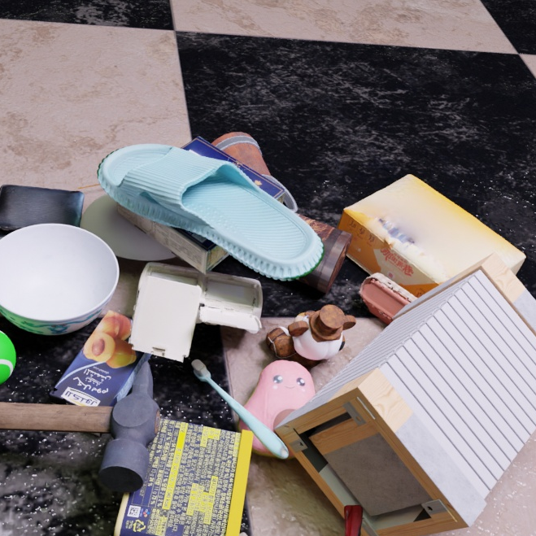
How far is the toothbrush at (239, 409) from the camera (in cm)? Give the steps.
Edges: (193, 360), (287, 458)
True size across the line of sight ~ 13.7 cm
Apparent size = sqrt((287 - 193)**2 + (458 - 360)**2) = 136 px
Focal length ~ 750 px
Distance = focal length * true size / apparent size = 750 * 13.7 / 136 = 75.6 cm
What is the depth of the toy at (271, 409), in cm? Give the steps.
Edges: (307, 369), (253, 449)
True size across the line of sight ~ 10.1 cm
Apparent size = sqrt((307 - 253)**2 + (449 - 369)**2) = 97 px
Distance = focal length * true size / apparent size = 750 * 10.1 / 97 = 78.1 cm
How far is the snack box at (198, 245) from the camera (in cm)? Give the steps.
Edges: (116, 209), (292, 198)
True size across the line of sight ~ 20.9 cm
Apparent size = sqrt((292 - 116)**2 + (209 - 198)**2) = 176 px
Distance = focal length * true size / apparent size = 750 * 20.9 / 176 = 89.1 cm
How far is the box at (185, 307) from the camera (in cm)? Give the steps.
Edges: (133, 313), (261, 313)
True size across the line of sight ~ 14.1 cm
Apparent size = 261 - 133 = 128 px
Distance = focal length * true size / apparent size = 750 * 14.1 / 128 = 82.6 cm
